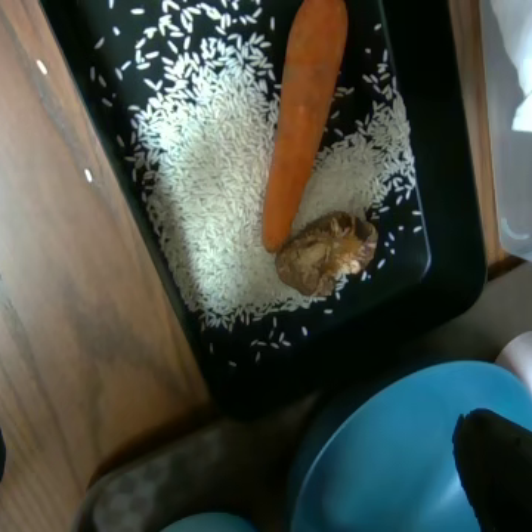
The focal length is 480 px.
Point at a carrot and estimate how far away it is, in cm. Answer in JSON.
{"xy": [321, 22], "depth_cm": 23.4}
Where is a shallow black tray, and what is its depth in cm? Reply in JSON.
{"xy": [423, 290], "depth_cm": 32.9}
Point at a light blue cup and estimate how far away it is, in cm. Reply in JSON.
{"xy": [373, 478], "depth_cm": 37.4}
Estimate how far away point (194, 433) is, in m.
0.312
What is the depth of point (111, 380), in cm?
28.6
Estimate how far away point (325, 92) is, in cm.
24.5
